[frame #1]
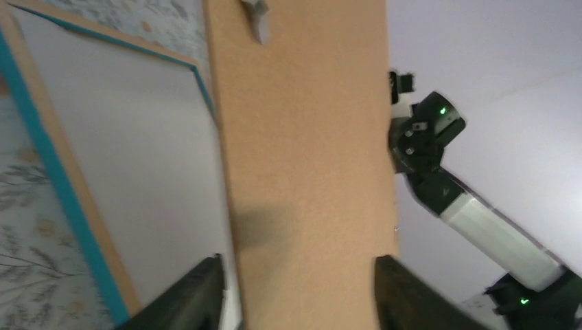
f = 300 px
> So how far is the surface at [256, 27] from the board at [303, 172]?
It's about 65 millimeters.
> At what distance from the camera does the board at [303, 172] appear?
About 139 millimeters from the camera.
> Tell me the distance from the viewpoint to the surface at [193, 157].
It's 467 millimeters away.
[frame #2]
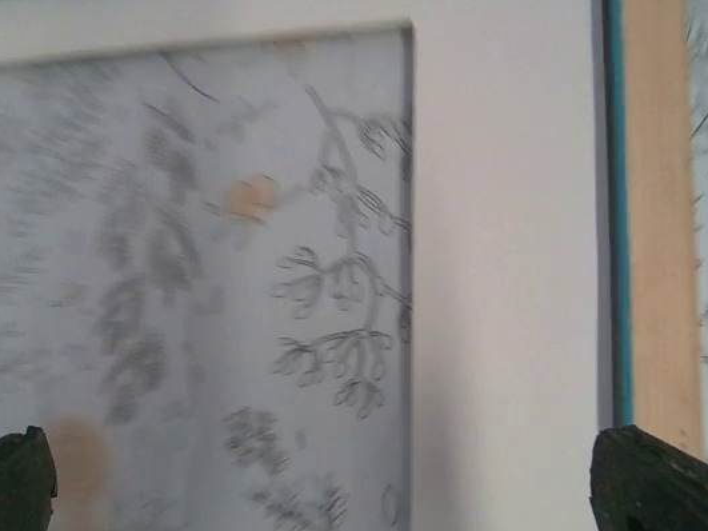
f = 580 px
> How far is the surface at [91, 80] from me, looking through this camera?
I'd say 195 millimeters.
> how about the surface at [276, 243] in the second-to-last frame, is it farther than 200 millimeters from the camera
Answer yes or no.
No.
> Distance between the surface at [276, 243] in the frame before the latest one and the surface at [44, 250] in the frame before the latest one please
Best guess: 222 millimeters.
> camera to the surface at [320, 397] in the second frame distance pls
Maybe 172 millimeters.
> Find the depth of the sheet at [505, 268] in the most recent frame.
162 millimeters or so.
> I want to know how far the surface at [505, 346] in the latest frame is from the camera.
Depth: 160 millimeters.
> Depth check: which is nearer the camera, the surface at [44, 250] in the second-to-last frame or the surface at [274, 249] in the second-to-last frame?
The surface at [274, 249] in the second-to-last frame, by the look of it.
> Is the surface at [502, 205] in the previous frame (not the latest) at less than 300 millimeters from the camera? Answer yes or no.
No.
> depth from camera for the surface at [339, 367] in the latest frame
It's 172 millimeters away.
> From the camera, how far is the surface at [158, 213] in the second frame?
I'd estimate 186 millimeters.
